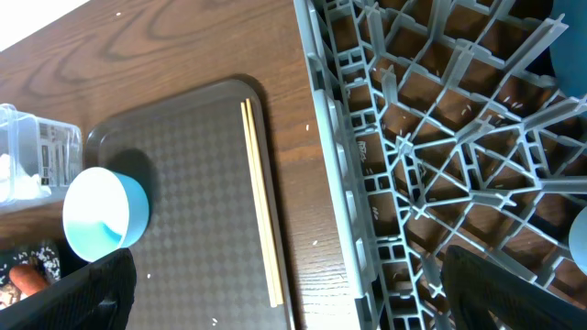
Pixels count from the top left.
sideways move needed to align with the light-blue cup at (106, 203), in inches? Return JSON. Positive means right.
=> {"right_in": -10.5}
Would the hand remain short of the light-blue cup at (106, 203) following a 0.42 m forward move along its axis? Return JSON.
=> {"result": false}
